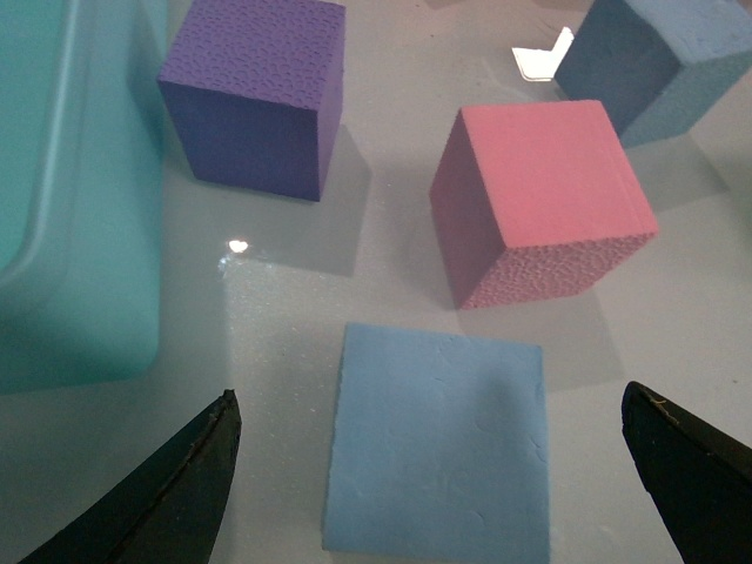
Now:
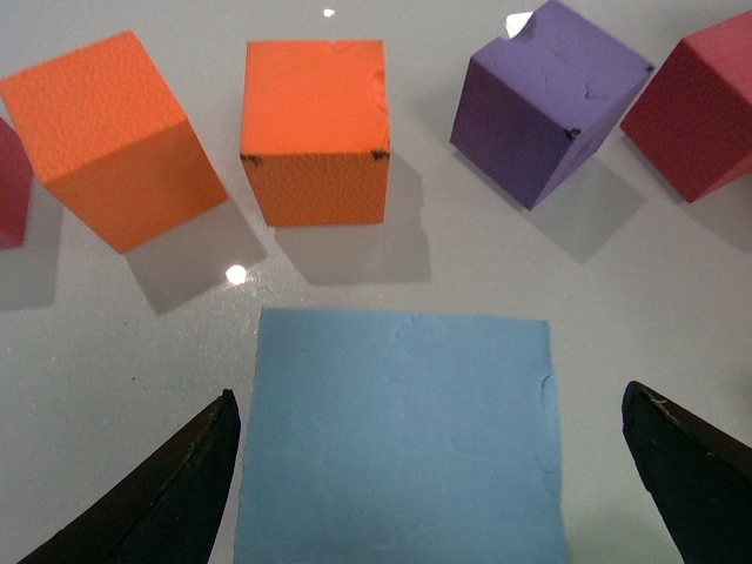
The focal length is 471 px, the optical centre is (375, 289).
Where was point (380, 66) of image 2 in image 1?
out of view
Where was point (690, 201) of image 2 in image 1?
out of view
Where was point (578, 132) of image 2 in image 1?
out of view
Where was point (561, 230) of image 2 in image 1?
out of view
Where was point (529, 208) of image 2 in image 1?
out of view
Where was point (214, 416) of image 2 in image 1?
on the gripper
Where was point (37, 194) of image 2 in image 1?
out of view
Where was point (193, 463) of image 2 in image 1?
on the gripper
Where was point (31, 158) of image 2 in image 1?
out of view
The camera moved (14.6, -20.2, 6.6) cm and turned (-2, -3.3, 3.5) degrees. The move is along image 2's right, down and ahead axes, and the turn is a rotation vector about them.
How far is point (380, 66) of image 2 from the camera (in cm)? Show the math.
Same point in image 1: out of view, so can't triangulate
Depth by eye ≈ 19.7 cm
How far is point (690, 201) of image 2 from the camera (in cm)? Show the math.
Same point in image 1: out of view, so can't triangulate
Depth by eye ≈ 25.0 cm
